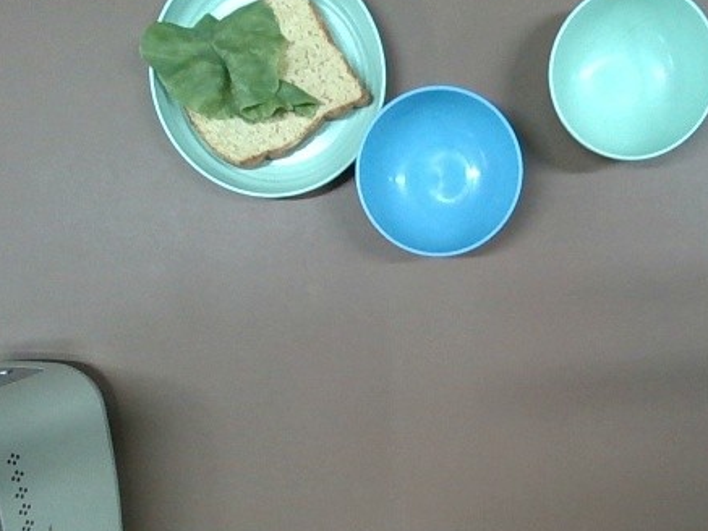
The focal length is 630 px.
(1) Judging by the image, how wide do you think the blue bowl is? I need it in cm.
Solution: 13.5 centimetres
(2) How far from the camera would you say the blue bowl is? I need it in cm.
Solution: 55.7 centimetres
